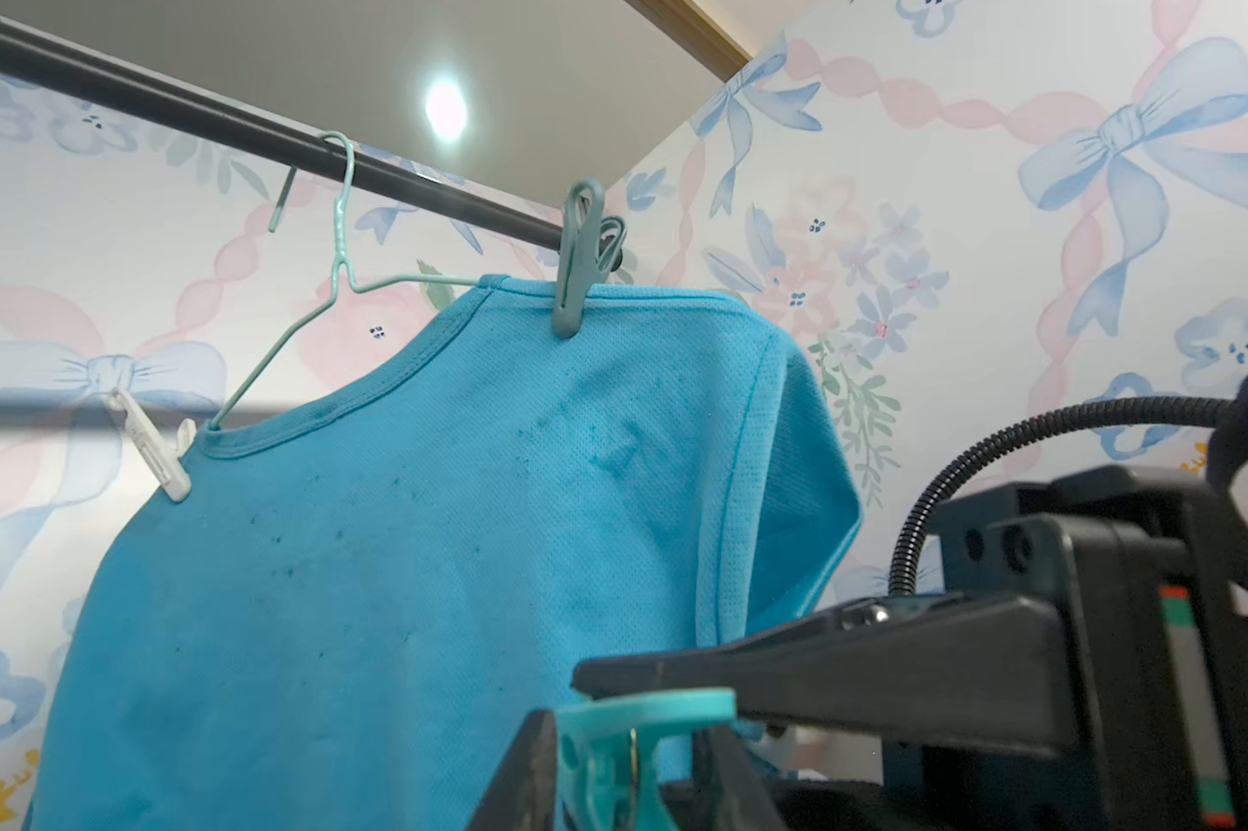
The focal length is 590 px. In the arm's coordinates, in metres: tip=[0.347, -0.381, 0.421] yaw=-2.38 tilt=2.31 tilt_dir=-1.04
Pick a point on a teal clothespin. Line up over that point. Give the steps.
Teal clothespin: pixel (599, 771)
Going straight down, the gripper lands at: (637, 778)
Offset right in the image ≈ -0.006 m
Offset up in the image ≈ -0.003 m
Image right, in the arm's axes = (cos(yaw), sin(yaw)) = (cos(-2.38), sin(-2.38)) = (-0.724, -0.690)
Image up, in the arm's axes = (-sin(yaw), cos(yaw)) = (0.690, -0.724)
Move = offset right · image right + offset up · image up = -0.006 · (-0.724, -0.690) + (-0.003) · (0.690, -0.724) = (0.002, 0.006) m
Goal = tip + move = (0.347, -0.381) + (0.002, 0.006) = (0.349, -0.375) m
Distance to move = √(0.002² + 0.006²) = 0.006 m
Lined up already (within 0.02 m)? 0.006 < 0.02, so yes
